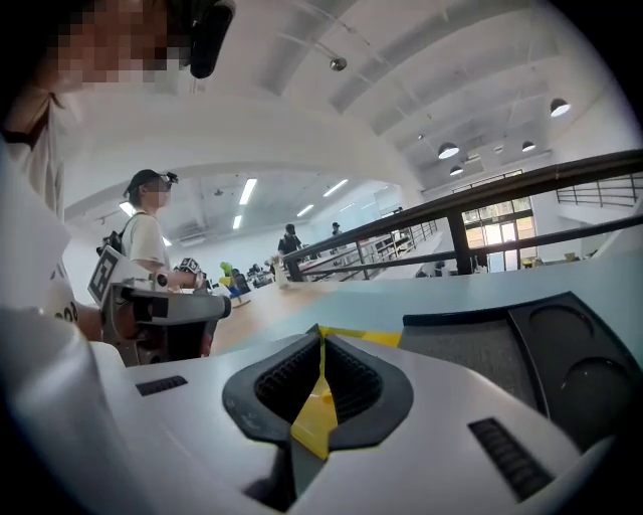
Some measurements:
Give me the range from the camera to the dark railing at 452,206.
0.435 metres

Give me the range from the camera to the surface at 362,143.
2.875 metres

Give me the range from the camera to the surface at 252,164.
1.493 metres

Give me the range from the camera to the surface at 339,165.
2.369 metres

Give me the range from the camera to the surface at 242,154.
1.374 metres

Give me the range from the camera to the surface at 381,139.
3.432 metres

